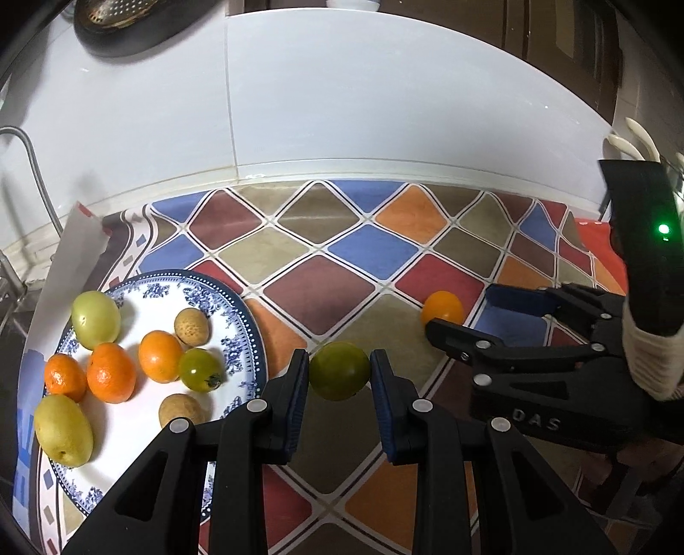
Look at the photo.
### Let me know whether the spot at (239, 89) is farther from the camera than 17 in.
no

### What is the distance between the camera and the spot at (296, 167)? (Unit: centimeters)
27.7 cm

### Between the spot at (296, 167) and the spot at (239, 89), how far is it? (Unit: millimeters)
116 mm

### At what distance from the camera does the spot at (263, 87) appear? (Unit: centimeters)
20.3 cm

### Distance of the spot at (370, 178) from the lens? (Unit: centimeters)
27.7 cm

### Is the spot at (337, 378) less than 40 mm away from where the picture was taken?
no

